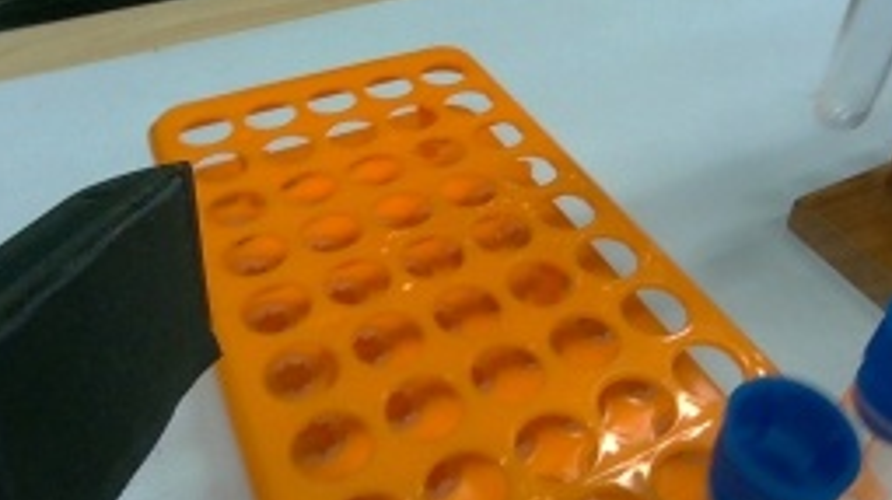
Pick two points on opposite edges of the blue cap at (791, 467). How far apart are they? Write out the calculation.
Actual size ≈ 1.5 cm
Edges: (718, 443), (844, 485)
Apparent size = sqrt((844 - 718)^2 + (485 - 443)^2) = 133 px
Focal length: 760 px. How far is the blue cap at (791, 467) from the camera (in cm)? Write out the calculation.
Depth = focal length * actual size / apparent size = 760 * 1.5 / 133 = 8.6 cm
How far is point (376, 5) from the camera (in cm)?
44.4
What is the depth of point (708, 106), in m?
0.373
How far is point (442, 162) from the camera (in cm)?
25.8
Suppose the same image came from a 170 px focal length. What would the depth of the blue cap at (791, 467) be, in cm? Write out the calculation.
Depth = focal length * actual size / apparent size = 170 * 1.5 / 133 = 1.9 cm
